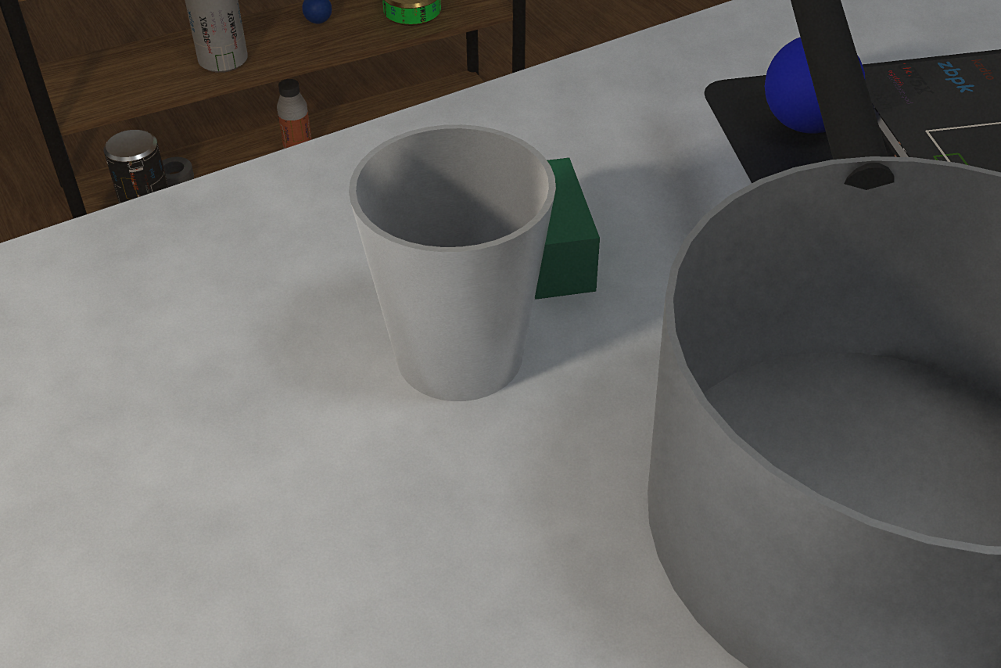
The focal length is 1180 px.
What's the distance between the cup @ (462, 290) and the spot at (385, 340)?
approximately 0.103 m
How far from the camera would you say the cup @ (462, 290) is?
approximately 0.491 m
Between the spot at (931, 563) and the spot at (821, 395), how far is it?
approximately 0.191 m
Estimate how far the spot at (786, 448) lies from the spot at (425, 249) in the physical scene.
approximately 0.187 m
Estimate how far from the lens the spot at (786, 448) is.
approximately 0.527 m
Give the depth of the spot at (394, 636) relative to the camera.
approximately 0.467 m
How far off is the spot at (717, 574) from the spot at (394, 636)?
approximately 0.129 m
